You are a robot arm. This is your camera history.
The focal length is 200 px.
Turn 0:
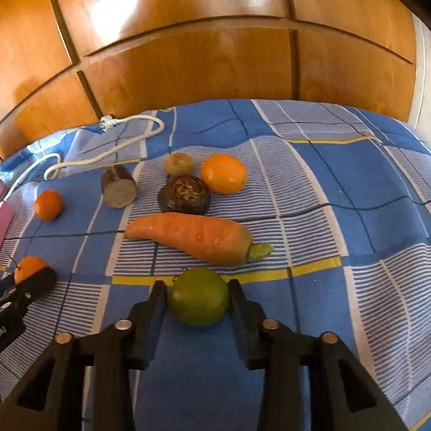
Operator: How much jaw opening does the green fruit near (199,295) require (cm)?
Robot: The green fruit near (199,295): about 3.3 cm.
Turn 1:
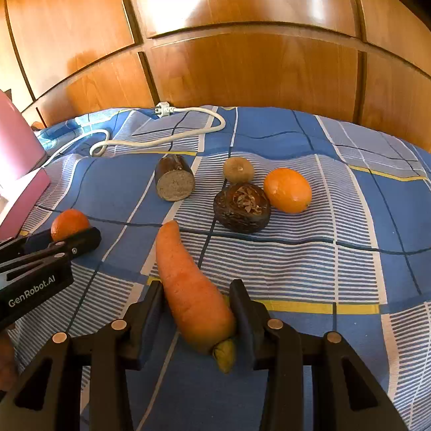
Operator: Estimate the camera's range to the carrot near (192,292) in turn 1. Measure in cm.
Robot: Somewhere near 9.9 cm.
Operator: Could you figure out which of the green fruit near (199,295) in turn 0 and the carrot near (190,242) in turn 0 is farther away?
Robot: That would be the carrot.
